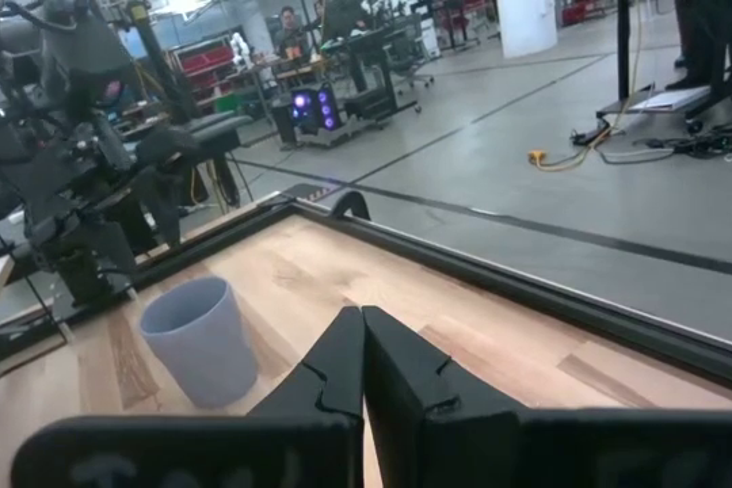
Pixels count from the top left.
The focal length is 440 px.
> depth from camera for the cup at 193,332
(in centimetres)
36.4
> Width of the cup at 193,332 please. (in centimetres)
7.4
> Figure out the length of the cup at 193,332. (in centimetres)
12.3
